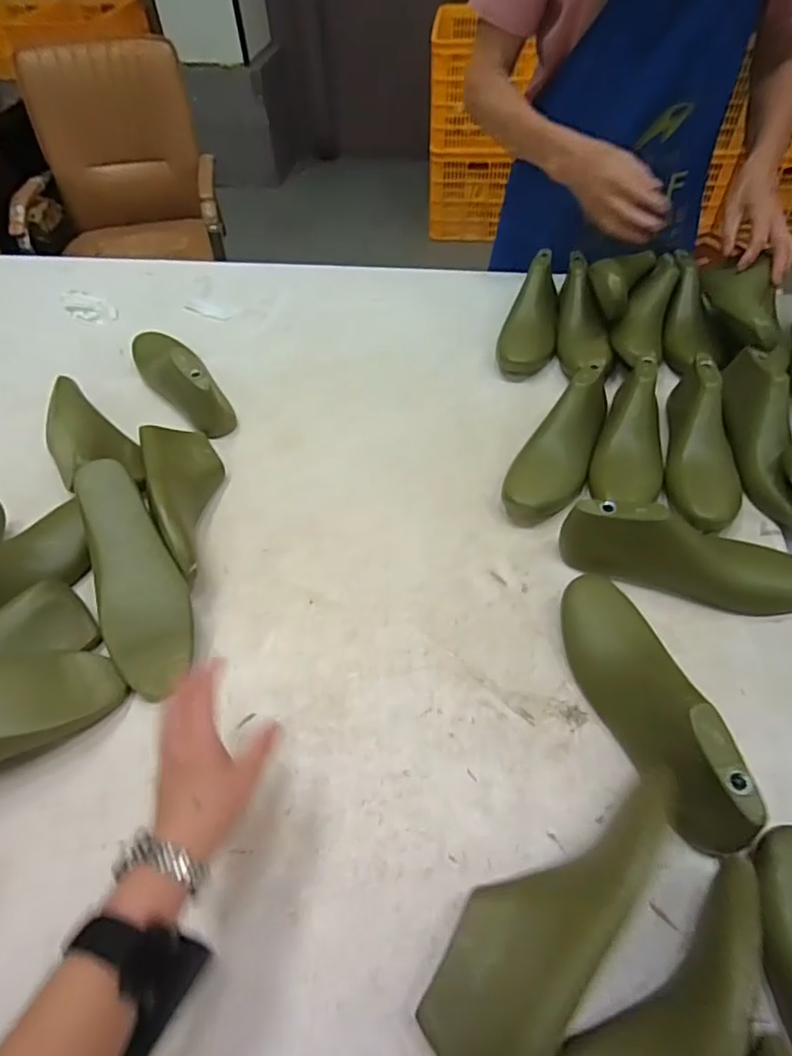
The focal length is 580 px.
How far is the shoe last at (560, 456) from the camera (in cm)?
69.8
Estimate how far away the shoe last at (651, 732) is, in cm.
50.0
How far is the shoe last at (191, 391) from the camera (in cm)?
81.9
